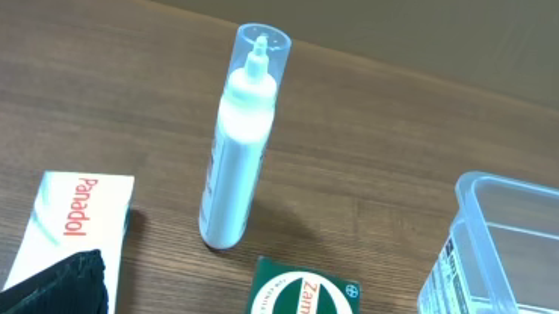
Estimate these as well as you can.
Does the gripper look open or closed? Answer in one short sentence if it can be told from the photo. It can't be told for sure, as only a black part at the lower left edge is in view.
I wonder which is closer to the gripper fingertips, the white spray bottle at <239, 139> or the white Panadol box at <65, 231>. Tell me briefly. The white spray bottle is the nearer one.
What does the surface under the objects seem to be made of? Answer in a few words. Brown wood
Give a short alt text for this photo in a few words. Assorted items on a wooden tabletop
